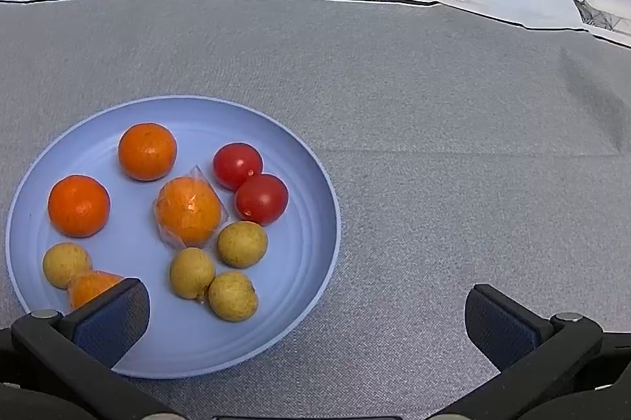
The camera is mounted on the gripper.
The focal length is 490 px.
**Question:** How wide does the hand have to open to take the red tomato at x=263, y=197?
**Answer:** 0.031 m

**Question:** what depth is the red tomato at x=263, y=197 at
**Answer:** 0.294 m

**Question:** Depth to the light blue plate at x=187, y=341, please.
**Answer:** 0.248 m

